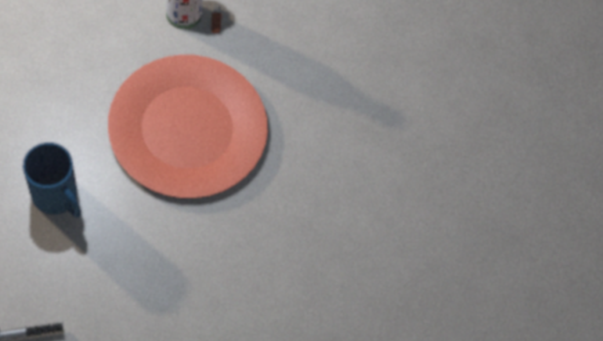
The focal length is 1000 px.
**Depth to the mug near column 47, row 171, please. Measure in m.**
1.5 m

**Depth to the bolt near column 22, row 332, please. Measure in m.**
1.4 m

**Depth to the plate near column 187, row 126, please. Measure in m.**
1.6 m

**Depth to the spot at column 168, row 109, please. Measure in m.**
1.6 m

